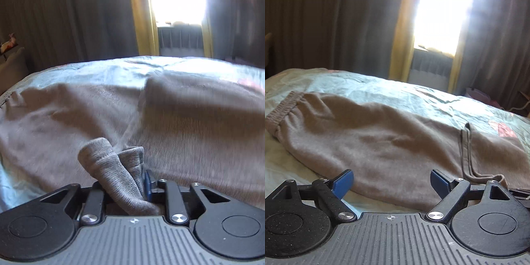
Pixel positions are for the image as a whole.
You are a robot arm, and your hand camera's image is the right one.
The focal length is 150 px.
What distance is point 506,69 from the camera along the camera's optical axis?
1.078 m

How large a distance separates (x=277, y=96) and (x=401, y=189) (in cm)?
45.4

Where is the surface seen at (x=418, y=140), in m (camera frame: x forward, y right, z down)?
(0.329, 0.045, 0.018)

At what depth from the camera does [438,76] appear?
126.1 centimetres

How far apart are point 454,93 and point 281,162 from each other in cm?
130.5

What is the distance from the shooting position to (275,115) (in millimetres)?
255

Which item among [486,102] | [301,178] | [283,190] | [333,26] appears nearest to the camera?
[283,190]

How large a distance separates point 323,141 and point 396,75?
107.6cm

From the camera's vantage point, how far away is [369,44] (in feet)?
3.383

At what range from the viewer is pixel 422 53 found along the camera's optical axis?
1164 mm

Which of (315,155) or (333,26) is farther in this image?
(333,26)

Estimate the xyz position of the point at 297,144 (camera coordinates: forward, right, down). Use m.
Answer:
(0.236, -0.182, 0.022)

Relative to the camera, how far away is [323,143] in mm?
275

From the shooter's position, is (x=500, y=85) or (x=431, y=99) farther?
(x=500, y=85)

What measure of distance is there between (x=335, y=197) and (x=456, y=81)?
1.309 m

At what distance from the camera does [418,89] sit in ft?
1.864

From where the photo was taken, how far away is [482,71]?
1142 mm

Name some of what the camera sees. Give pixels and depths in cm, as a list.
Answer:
- dark drawstring [464, 151]: 33.4 cm
- pale turquoise printed sheet [369, 85]: 51.6 cm
